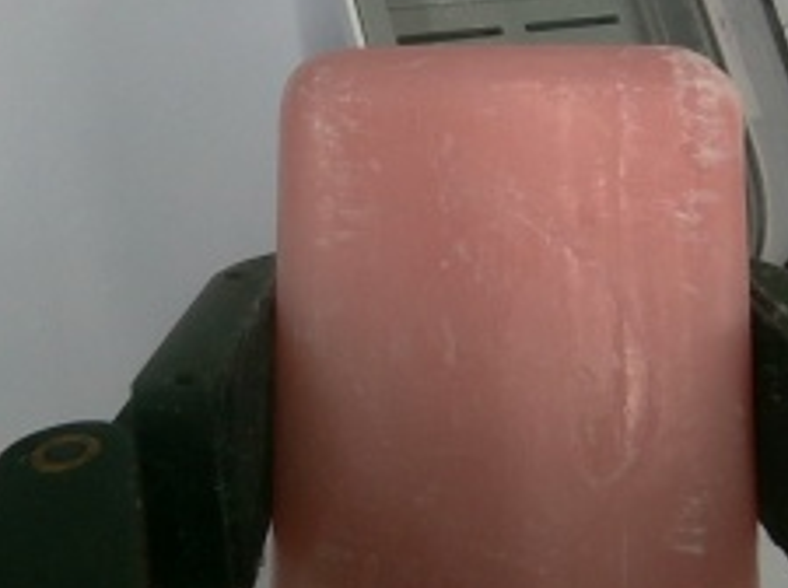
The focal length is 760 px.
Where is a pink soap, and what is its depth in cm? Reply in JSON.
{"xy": [516, 474], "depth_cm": 7.9}
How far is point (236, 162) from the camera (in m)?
0.207
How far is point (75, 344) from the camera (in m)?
0.197
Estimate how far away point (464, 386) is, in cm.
8.0
